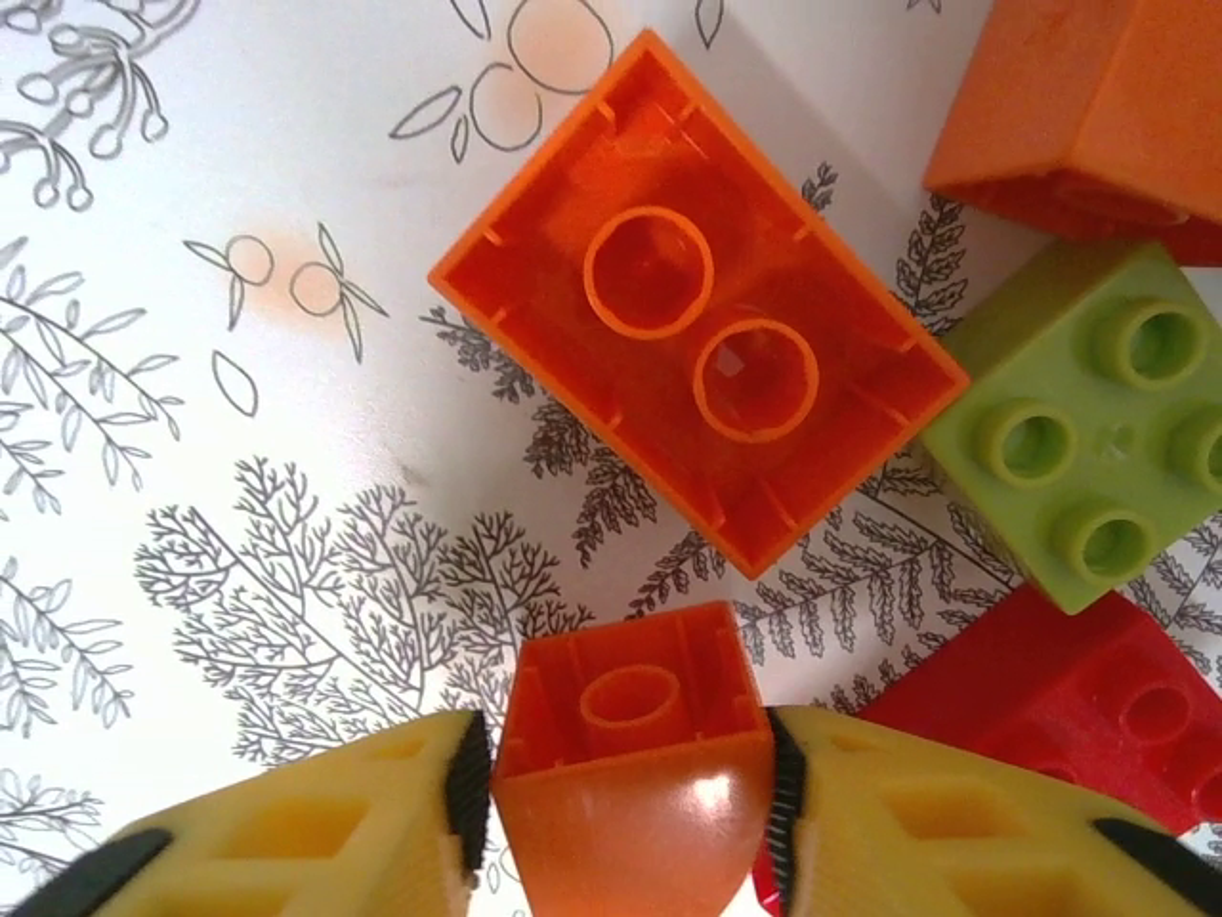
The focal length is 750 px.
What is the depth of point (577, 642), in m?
0.105
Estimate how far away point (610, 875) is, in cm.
9.3
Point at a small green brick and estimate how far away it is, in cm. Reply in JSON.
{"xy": [1079, 440], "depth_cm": 8.3}
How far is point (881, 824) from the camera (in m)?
0.063
